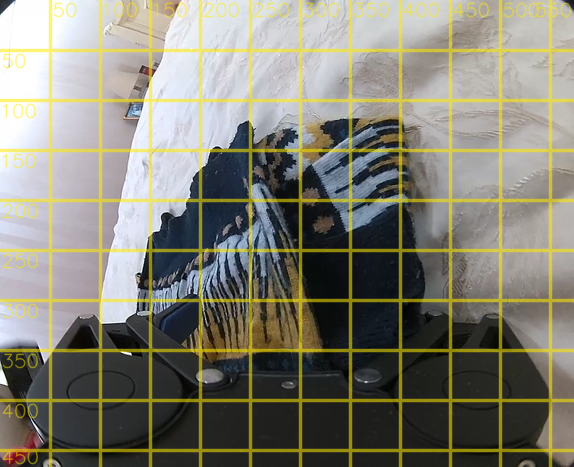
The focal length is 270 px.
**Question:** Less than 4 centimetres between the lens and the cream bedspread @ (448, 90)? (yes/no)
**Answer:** No.

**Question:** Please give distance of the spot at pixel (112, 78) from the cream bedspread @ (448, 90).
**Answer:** 208.5 centimetres.

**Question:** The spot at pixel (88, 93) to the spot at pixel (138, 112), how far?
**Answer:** 45.7 centimetres.

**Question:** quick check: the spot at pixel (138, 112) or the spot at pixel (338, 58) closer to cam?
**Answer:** The spot at pixel (338, 58).

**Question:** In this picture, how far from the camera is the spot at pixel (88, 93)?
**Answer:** 126.0 centimetres.

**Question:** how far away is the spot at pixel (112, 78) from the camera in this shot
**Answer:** 128.8 centimetres.

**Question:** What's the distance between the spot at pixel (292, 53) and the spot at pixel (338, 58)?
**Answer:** 6.6 centimetres.

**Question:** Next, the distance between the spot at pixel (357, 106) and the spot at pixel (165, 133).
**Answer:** 52.0 centimetres.

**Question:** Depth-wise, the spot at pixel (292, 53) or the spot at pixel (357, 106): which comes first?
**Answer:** The spot at pixel (357, 106).

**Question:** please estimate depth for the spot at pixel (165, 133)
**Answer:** 51.6 centimetres.

